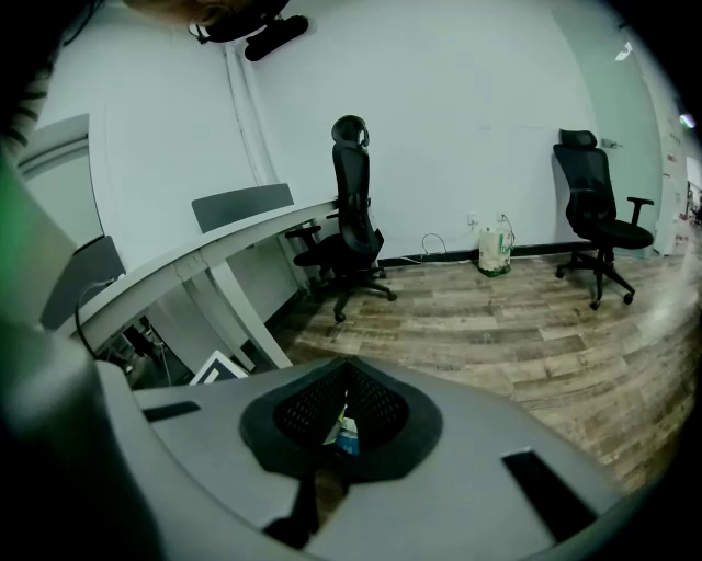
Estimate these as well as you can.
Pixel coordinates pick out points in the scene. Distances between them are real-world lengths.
Operator: What is the direct line distance between point 386,283 and point 402,232? Round it.
Robot: Point 386,283 and point 402,232 sit about 0.5 meters from each other.
Operator: the depth at point 273,237? Round it.
Robot: From the viewpoint of this photo, point 273,237 is 1.3 meters away.
Operator: Find the depth of point 407,216. Round it.
Robot: The camera depth at point 407,216 is 1.3 meters.
Operator: What's the distance from my viewpoint to point 386,283? Round it.
Robot: Along the camera's viewing axis, point 386,283 is 1.4 meters out.
